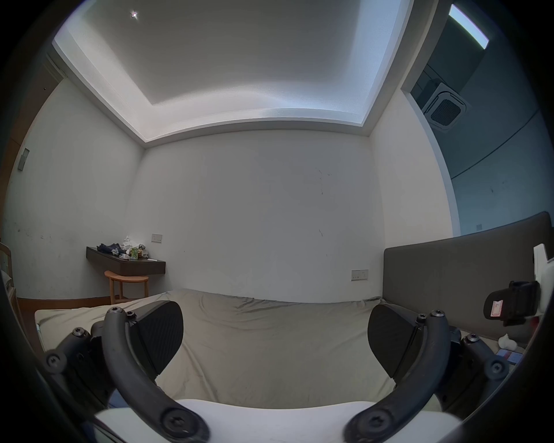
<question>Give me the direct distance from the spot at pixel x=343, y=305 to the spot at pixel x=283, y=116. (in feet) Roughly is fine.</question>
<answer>~7ft</answer>
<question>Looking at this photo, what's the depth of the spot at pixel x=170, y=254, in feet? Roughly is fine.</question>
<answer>Somewhere near 5ft.</answer>
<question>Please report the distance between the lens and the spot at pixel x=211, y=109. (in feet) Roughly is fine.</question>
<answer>It's 6ft away.</answer>
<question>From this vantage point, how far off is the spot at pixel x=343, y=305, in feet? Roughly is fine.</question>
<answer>Looks like 4ft.</answer>
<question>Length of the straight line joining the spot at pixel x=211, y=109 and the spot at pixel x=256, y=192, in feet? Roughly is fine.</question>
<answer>Straight line: 5ft.</answer>
